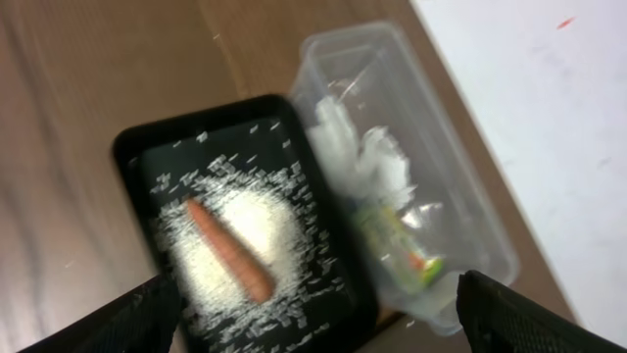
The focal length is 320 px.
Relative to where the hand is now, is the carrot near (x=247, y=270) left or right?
The lateral correction needed for the carrot near (x=247, y=270) is to the left.
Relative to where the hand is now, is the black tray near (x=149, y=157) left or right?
The lateral correction needed for the black tray near (x=149, y=157) is to the left.
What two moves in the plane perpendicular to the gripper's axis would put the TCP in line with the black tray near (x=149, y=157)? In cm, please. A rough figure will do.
The sideways and vertical offset from the gripper's axis to the black tray near (x=149, y=157) is 17 cm to the left and 5 cm down.
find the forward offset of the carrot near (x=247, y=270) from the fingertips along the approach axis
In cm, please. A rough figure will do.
In the pointing direction, the distance still to close between the jaws and the carrot near (x=247, y=270) is 17 cm.
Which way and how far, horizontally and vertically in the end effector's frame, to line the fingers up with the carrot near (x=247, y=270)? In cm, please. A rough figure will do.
To line the gripper up with the carrot near (x=247, y=270) in its own frame, it should move 7 cm to the left and 14 cm down.
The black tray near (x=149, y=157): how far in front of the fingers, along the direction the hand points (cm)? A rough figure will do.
The gripper's remaining advance to be level with the black tray near (x=149, y=157) is 23 cm.
